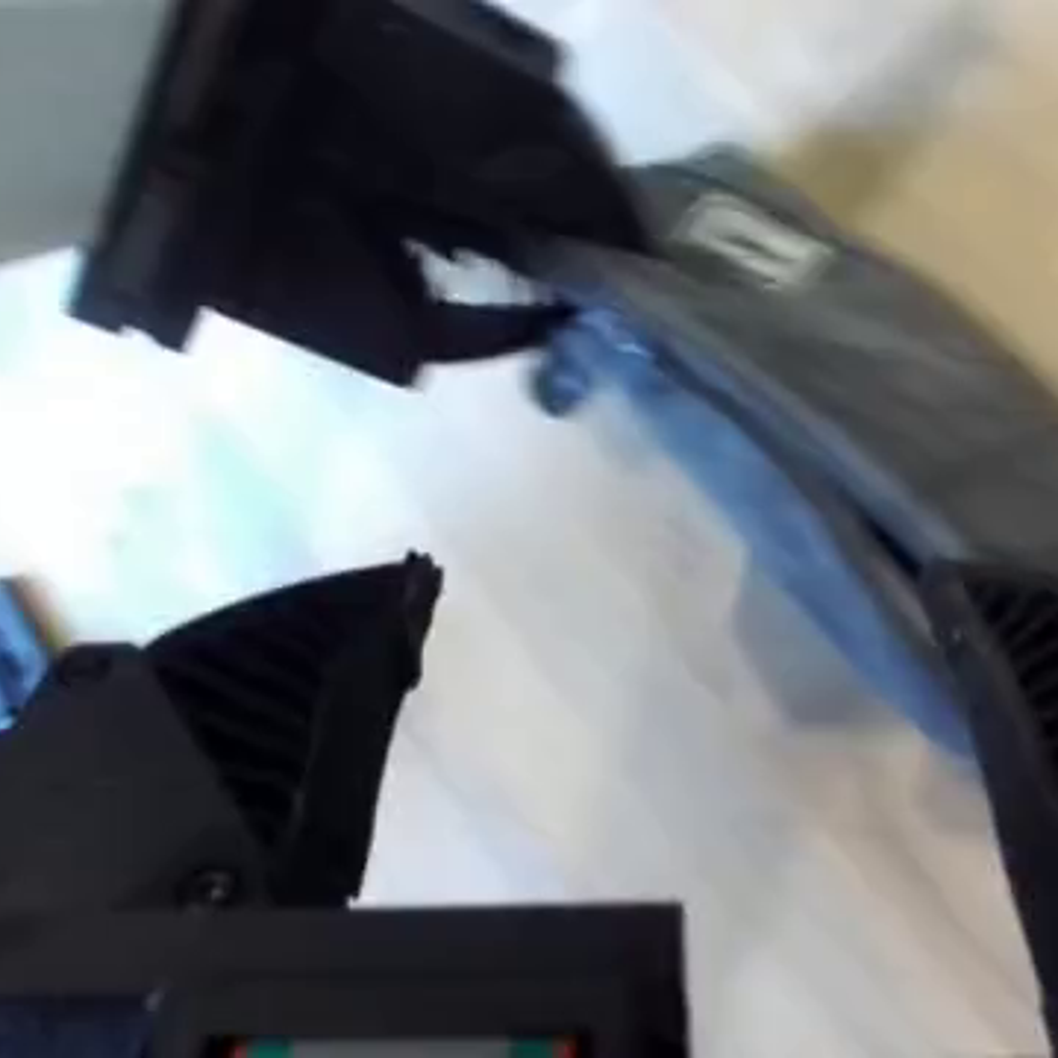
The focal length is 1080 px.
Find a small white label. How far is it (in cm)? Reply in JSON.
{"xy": [727, 224], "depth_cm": 29.6}
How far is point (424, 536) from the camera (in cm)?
40.9
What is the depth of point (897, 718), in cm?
33.4
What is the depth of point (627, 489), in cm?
37.0
